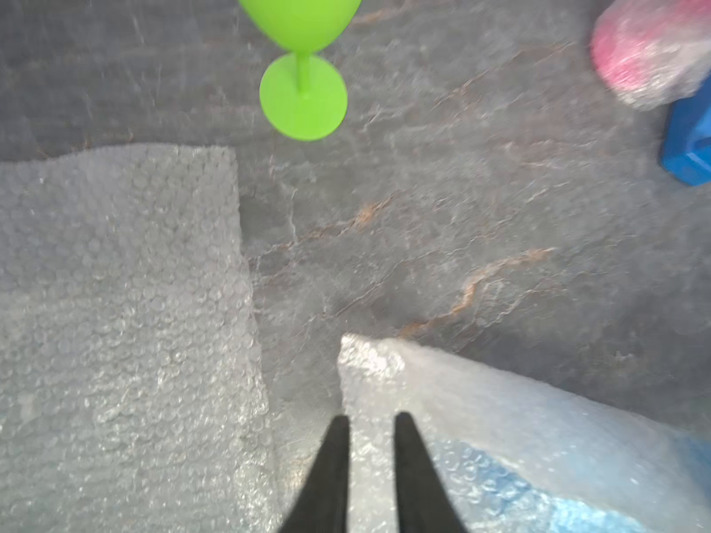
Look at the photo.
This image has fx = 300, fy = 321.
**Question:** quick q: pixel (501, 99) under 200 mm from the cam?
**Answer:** No.

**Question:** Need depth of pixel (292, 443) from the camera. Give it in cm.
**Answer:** 23.3 cm.

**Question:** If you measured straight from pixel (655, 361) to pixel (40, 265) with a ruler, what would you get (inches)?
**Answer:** 20.9 in.

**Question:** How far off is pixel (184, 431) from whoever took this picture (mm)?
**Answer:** 224 mm.

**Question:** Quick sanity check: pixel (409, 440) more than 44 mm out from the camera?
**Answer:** Yes.

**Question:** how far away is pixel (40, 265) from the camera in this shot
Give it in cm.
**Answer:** 22.2 cm.

